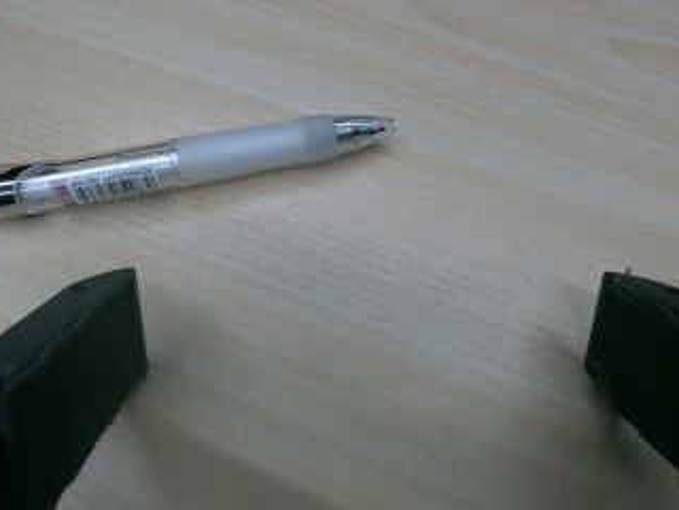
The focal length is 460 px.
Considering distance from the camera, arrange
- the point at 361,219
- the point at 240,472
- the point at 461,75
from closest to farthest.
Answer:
the point at 240,472, the point at 361,219, the point at 461,75

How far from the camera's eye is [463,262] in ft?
0.370

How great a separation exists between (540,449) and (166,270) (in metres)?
0.091

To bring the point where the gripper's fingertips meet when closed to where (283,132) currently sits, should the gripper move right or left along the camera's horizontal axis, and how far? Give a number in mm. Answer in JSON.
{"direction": "left", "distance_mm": 19}

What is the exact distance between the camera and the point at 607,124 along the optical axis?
133 mm

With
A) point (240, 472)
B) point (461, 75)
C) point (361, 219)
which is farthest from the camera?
point (461, 75)

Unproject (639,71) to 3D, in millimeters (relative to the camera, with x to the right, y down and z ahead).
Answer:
(91, -56, 143)

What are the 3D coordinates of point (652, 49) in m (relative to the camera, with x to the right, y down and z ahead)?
(0.098, -0.064, 0.147)

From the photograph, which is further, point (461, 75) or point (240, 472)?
point (461, 75)

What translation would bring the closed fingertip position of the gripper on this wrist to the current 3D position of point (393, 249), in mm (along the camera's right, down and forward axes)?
(8, -8, 1)

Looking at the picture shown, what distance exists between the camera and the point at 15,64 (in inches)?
5.44

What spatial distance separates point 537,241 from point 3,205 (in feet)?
0.427

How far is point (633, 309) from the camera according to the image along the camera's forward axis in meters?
0.076

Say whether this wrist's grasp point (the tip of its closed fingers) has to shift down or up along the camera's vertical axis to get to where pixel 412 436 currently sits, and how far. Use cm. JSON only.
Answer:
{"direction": "down", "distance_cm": 3.1}

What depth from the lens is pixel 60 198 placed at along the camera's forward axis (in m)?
0.108

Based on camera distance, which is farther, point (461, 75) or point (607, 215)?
point (461, 75)

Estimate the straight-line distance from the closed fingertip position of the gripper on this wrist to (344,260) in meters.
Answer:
0.006

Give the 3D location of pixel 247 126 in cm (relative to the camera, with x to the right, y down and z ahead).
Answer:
(-2.6, -3.6, 12.9)

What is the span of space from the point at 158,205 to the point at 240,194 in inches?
0.84

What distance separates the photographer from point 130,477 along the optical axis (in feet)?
0.296

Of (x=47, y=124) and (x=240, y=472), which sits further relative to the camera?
(x=47, y=124)

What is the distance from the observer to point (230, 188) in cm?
12.0

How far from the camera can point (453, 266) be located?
112 mm

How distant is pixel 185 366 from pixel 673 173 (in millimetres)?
134

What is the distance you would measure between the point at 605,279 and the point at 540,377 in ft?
0.095

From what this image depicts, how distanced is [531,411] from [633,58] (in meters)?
0.116

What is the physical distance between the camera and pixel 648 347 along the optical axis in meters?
0.074
